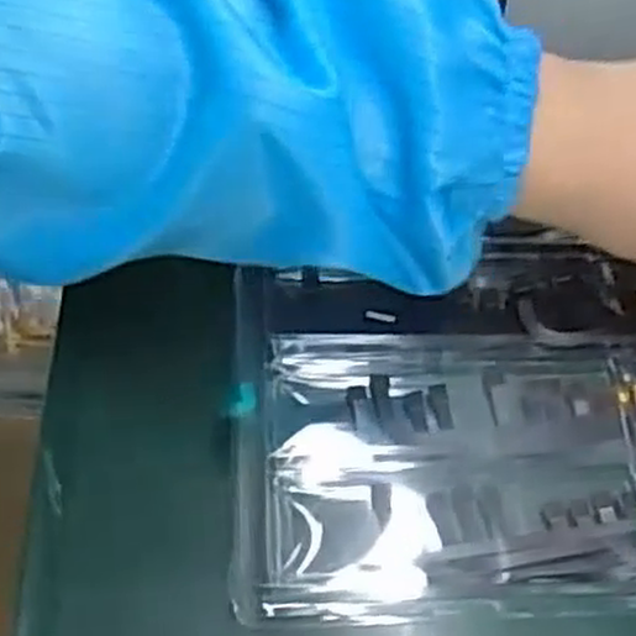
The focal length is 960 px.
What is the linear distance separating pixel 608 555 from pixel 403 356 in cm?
9.7

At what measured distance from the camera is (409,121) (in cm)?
28.0

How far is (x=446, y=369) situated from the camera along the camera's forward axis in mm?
339

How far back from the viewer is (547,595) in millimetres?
298

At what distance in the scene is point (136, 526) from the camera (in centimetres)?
31.0

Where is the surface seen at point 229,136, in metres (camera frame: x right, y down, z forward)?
(-0.024, -0.048, 0.268)

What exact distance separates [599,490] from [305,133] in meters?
0.153

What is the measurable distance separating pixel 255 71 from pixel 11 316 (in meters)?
0.633

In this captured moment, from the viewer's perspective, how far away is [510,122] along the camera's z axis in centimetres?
28.5

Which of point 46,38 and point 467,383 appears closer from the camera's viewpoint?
point 46,38

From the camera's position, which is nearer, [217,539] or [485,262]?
[217,539]

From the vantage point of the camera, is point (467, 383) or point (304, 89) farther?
point (467, 383)

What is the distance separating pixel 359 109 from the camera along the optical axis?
0.285 meters

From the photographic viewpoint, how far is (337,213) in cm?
28.3

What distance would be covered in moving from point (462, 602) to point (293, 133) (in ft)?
0.499

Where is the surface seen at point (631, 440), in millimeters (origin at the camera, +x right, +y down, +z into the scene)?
(109, 42, 327)

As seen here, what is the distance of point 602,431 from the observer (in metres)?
0.328

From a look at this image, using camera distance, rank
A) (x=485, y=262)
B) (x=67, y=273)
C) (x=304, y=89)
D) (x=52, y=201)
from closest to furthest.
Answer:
(x=304, y=89) < (x=52, y=201) < (x=67, y=273) < (x=485, y=262)

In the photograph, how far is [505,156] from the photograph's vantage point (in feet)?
0.935

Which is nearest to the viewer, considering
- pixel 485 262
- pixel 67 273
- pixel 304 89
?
pixel 304 89

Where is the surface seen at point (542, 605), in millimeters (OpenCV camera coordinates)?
(72, 92, 297)
